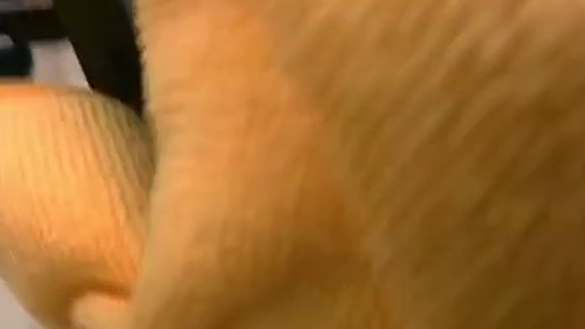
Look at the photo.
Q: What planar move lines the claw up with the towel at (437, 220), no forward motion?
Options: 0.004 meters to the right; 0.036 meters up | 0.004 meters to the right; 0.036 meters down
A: 0.004 meters to the right; 0.036 meters up
